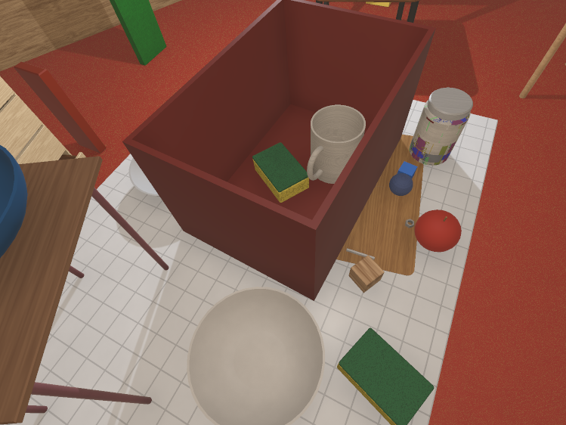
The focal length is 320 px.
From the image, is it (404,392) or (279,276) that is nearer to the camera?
(404,392)

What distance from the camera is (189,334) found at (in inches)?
18.86

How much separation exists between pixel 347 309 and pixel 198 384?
0.745ft

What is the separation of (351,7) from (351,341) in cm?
227.8

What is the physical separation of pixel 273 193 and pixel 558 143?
1467mm

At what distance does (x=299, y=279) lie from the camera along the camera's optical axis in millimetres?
447

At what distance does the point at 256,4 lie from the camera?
87.83 inches

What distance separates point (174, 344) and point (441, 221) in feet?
1.419

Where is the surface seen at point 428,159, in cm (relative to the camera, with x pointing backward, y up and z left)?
(-59.5, 9.8, -26.7)

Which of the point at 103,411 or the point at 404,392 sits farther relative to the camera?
the point at 103,411

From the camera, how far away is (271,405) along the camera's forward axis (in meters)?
0.411

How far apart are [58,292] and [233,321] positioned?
0.810ft

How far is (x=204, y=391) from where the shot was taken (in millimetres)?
408

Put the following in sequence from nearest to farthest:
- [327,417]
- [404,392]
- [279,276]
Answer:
[404,392]
[327,417]
[279,276]

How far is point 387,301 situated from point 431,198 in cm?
21.2

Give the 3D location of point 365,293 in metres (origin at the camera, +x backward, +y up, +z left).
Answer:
(-0.493, -0.123, -0.126)

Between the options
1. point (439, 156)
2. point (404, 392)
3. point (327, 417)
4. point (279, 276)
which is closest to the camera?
point (404, 392)

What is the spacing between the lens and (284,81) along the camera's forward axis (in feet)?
2.184

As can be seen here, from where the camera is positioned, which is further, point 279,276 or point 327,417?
point 279,276

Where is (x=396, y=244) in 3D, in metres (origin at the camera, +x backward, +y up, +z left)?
(-0.531, -0.053, -0.186)

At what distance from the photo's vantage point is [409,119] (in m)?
0.683

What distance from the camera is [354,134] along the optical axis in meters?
0.589

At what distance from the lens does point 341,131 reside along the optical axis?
608 millimetres
